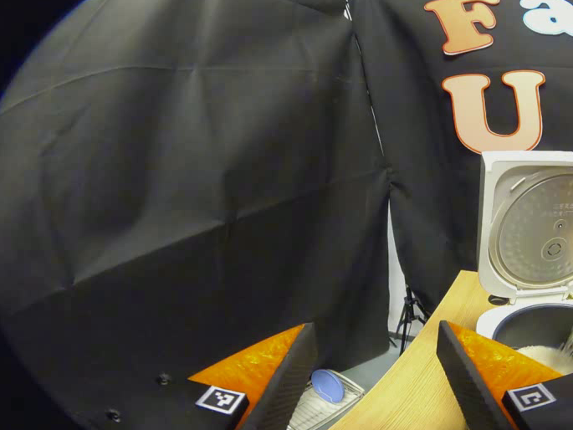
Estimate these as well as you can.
Depth check: which is nearer the camera, the surface at (447, 230) or the surface at (543, 325)?
a. the surface at (447, 230) b. the surface at (543, 325)
Answer: b.
So how far away from us is the rice cooker at (556, 229) in this picture?
a. 3 cm b. 11 cm c. 6 cm d. 21 cm
Answer: d.
Estimate the distance from the camera to the surface at (202, 352).
a. 26 cm b. 55 cm
Answer: b.
Depth reading at the surface at (213, 336)?
a. 106 cm b. 57 cm
Answer: b.
Which of these is closer to the viewer: the surface at (329, 413) or the surface at (397, 380)?
a. the surface at (397, 380) b. the surface at (329, 413)
Answer: a.
Would the surface at (371, 217) be more than 60 cm from the camera in this shot?
a. Yes b. No
Answer: a.
